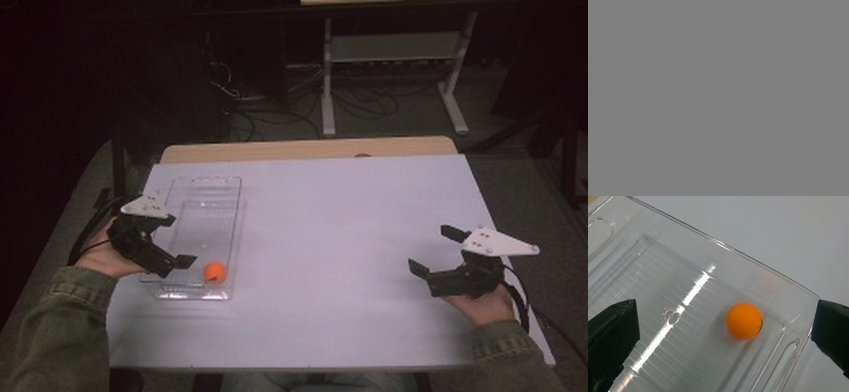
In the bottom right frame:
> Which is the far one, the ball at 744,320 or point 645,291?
Point 645,291 sits farther back.
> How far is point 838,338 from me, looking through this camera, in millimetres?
Approximately 77 mm.
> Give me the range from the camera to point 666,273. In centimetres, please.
25.3 cm, roughly.
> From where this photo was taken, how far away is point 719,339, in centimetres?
About 21.8 cm from the camera.
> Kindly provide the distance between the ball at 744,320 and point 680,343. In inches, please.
Roughly 3.5 in.
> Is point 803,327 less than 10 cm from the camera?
no
